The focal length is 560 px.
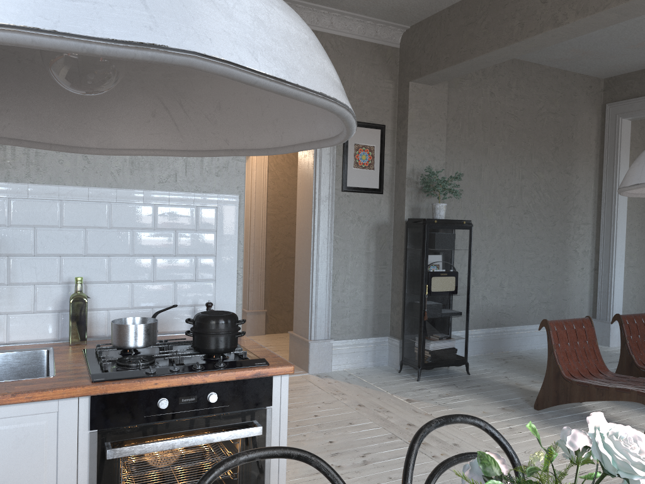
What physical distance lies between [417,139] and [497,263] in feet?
5.86

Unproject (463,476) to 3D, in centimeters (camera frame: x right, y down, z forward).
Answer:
(18, 37, 87)

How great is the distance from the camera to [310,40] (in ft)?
1.06

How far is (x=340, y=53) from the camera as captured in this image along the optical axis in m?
5.20

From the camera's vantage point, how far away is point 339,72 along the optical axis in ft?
17.1

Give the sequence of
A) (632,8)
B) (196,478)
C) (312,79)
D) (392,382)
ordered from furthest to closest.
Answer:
(392,382)
(632,8)
(196,478)
(312,79)

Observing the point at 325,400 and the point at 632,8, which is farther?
the point at 325,400

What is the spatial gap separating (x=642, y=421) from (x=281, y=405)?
323 cm

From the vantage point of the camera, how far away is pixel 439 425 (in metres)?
1.38

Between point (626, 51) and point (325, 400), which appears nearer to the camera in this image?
point (325, 400)

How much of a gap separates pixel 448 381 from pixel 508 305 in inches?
66.3

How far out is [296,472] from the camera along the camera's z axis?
3.11 m

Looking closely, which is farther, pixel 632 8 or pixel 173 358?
pixel 632 8

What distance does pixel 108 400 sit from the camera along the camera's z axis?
5.95 ft

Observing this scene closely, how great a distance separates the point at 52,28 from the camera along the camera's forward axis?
8.3 inches

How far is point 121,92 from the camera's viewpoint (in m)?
0.53

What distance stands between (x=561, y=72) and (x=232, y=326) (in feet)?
19.3

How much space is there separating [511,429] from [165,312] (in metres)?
2.57

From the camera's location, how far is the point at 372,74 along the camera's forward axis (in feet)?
17.6

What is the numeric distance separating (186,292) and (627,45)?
207 inches

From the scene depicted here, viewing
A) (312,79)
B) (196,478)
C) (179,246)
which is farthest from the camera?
(179,246)

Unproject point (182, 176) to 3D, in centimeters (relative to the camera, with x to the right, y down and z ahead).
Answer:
(-77, -31, 264)

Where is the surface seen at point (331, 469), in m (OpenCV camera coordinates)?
(-0.03, 0.49, 1.19)
